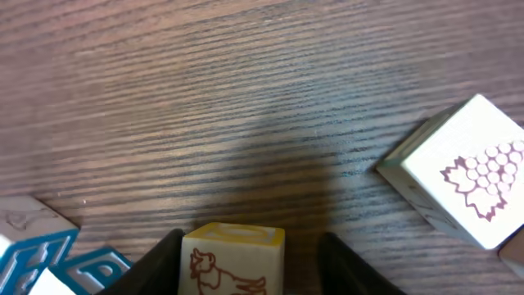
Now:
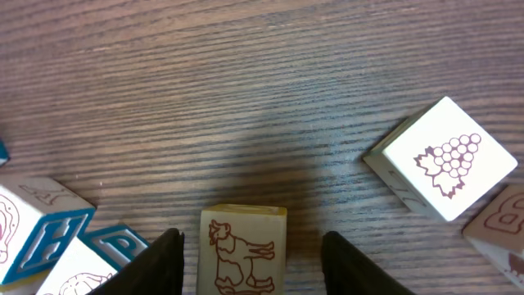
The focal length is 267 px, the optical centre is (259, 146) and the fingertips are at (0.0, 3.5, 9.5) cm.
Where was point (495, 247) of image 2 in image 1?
out of view
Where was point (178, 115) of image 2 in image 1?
[167, 123]
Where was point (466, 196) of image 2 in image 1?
[509, 217]
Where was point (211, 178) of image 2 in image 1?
[204, 193]
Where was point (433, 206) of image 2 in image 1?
[467, 231]
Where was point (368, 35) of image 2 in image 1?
[378, 26]
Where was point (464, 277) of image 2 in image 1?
out of view
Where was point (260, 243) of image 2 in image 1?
[250, 278]
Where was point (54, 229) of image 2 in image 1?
[28, 256]
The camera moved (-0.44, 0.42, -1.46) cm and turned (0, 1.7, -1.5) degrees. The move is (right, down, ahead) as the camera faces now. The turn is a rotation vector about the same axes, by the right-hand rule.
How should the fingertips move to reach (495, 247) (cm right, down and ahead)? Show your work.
Same point in image 1: out of view, so can't triangulate
Depth ≈ 9.2 cm
Right of the camera = (x - centre x) × depth / focal length = (495 - 259) × 9.2 / 267 = 8.1 cm
Down from the camera = (y - centre y) × depth / focal length = (247 - 146) × 9.2 / 267 = 3.5 cm
Offset = (right, down, depth) - fingertips = (8.1, 3.5, 9.2) - (0.0, 3.5, 9.5) = (8.1, 0.0, -0.3) cm
If I closed now, would that point be between the fingertips? no
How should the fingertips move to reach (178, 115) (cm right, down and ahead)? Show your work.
Same point in image 1: (167, 123)
Lens distortion: small
Corrected for the turn = (167, 123) rotated by (0, -1.7, 1.5) degrees = (159, 120)
Shift in x = 159 - 178 = -19 px
Pixels from centre = 159 - 259 = -100 px
Depth = (focal length × move right - pixels from centre × move ahead) / shift = (267 × (-0.44) - (-100) × (-1.46)) / (-19) = (-117.48 - 146) / (-19) = -263.48 / (-19) = 13.9 cm
Right of the camera = (x - centre x) × depth / focal length = (178 - 259) × 13.9 / 267 = -4.2 cm
Down from the camera = (y - centre y) × depth / focal length = (115 - 146) × 13.9 / 267 = -1.6 cm
Offset = (right, down, depth) - fingertips = (-4.2, -1.6, 13.9) - (0.0, 3.5, 9.5) = (-4.2, -5.1, 4.4) cm
If I closed now, would that point be between the fingertips? no
